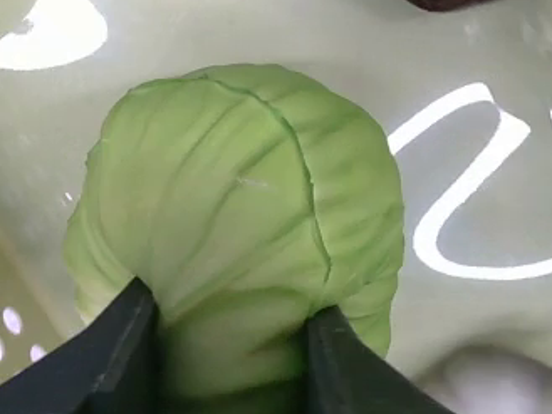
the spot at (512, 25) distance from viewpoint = 21 centimetres
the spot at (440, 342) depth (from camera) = 23 centimetres
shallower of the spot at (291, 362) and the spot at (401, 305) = The spot at (291, 362)
